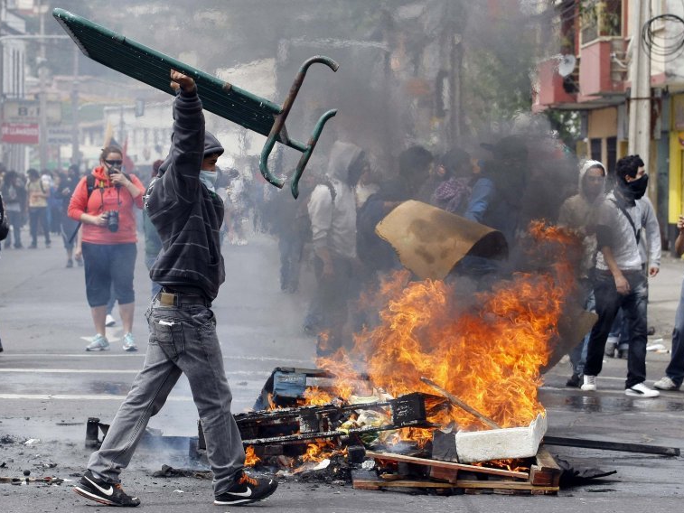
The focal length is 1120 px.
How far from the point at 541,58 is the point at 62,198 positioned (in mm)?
19349

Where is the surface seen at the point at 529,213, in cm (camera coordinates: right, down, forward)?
(134, -31, 802)

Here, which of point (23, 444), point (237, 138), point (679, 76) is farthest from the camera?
point (679, 76)

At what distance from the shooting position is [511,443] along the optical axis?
5.69 m

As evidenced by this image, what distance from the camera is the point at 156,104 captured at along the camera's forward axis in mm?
12204

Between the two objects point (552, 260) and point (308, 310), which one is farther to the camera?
point (308, 310)

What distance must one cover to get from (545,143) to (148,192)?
3.98m

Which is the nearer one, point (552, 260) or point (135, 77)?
point (135, 77)

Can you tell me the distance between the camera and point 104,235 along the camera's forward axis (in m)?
10.7

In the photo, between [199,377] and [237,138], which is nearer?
[199,377]

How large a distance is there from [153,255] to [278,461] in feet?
18.3

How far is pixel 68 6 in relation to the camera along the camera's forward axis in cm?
976

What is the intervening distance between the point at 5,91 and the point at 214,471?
65985 millimetres

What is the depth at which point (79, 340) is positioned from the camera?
11.8 meters

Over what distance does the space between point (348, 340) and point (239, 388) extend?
3.04ft

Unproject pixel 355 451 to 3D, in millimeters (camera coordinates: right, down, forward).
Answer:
(71, 1022, 5879)

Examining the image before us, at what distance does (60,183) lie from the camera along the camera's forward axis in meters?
28.4

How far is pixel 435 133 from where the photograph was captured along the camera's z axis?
9.41 m

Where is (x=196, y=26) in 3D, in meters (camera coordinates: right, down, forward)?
(-1.26, -2.00, 9.73)

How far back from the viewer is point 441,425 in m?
6.12

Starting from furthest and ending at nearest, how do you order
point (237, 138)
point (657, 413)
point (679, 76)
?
1. point (679, 76)
2. point (237, 138)
3. point (657, 413)

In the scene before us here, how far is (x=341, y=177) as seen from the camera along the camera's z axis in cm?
1025

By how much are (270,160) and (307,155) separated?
4.88 meters
